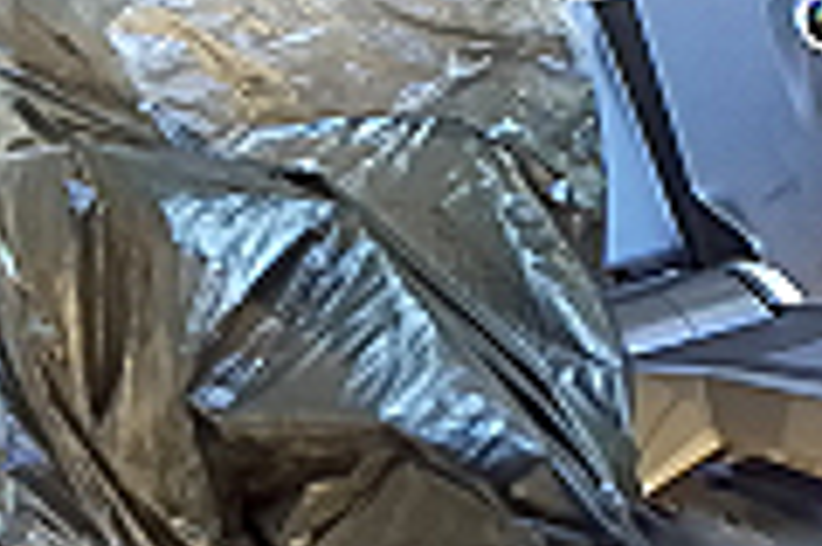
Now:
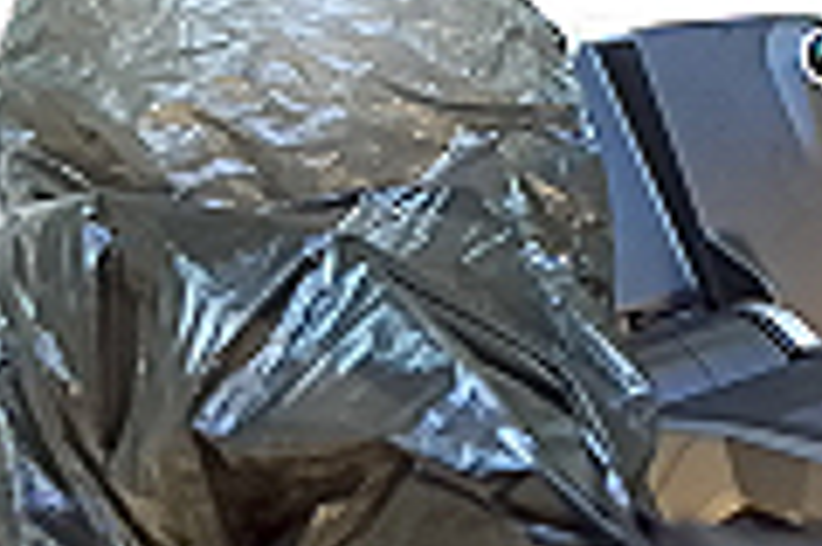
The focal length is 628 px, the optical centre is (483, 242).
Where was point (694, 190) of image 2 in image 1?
[687, 153]
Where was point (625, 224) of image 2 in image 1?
[617, 180]
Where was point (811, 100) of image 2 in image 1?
[809, 65]
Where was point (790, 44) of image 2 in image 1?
[789, 7]
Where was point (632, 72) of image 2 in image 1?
[628, 29]
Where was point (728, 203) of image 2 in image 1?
[720, 166]
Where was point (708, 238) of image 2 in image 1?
[695, 196]
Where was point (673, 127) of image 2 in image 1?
[666, 83]
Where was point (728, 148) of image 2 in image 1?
[721, 109]
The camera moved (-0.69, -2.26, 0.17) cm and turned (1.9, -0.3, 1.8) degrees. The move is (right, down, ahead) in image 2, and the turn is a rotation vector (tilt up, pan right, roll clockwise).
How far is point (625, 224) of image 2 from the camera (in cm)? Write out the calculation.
Same point in image 1: (617, 180)
Lens distortion: small
With the camera's turn undone = (617, 180) rotated by (-1.9, 0.3, -1.8) degrees = (618, 197)
Parallax in y = 197 - 224 = -27 px
Pixels from centre = 197 - 242 = -45 px
Depth = (focal length × move down - pixels from centre × move ahead) / parallax = (628 × (-2.26) - (-45) × 0.17) / (-27) = (-1419.28 - (-7.65)) / (-27) = -1411.63 / (-27) = 52.3 cm
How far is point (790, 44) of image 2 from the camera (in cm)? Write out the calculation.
Same point in image 1: (789, 7)
Lens distortion: small
With the camera's turn undone = (789, 7) rotated by (-1.9, 0.3, -1.8) degrees = (782, 20)
Parallax in y = 20 - 44 = -24 px
Pixels from centre = 20 - 242 = -222 px
Depth = (focal length × move down - pixels from centre × move ahead) / parallax = (628 × (-2.26) - (-222) × 0.17) / (-24) = (-1419.28 - (-37.74)) / (-24) = -1381.54 / (-24) = 57.6 cm
